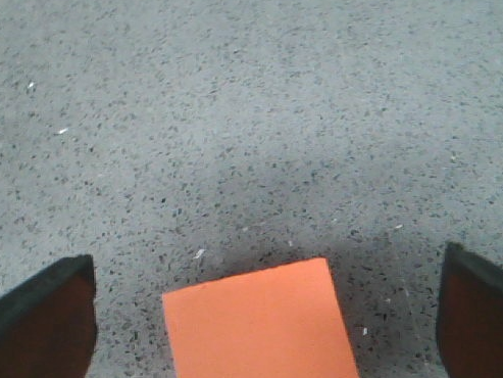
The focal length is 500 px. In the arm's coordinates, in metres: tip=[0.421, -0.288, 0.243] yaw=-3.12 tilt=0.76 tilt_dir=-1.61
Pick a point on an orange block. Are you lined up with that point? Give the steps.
Orange block: pixel (266, 366)
Going straight down, the gripper lands at: (249, 337)
Offset right in the picture ≈ 0.006 m
Offset up in the picture ≈ -0.008 m
Picture right, in the arm's axes = (cos(yaw), sin(yaw)) = (cos(-3.12), sin(-3.12)) = (-1.000, -0.022)
Picture up, in the arm's axes = (-sin(yaw), cos(yaw)) = (0.022, -1.000)
Move = offset right · picture right + offset up · picture up = 0.006 · (-1.000, -0.022) + (-0.008) · (0.022, -1.000) = (-0.006, 0.008) m
Target = tip + move = (0.421, -0.288) + (-0.006, 0.008) = (0.415, -0.280) m
Distance to move = √((-0.006)² + 0.008²) = 0.010 m
Lined up (within 0.02 m)? 0.010 < 0.02, so yes
